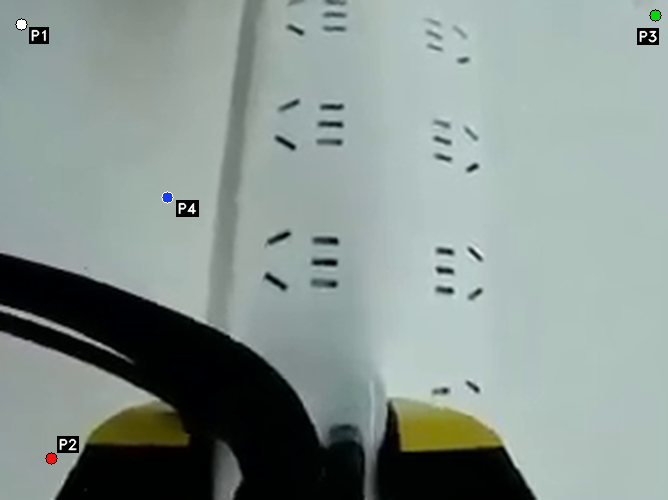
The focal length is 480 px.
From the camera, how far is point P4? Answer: 171 mm
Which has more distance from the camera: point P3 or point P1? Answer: point P3
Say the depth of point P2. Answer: 144 mm
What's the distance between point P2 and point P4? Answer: 109 mm
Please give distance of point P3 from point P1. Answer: 407 mm
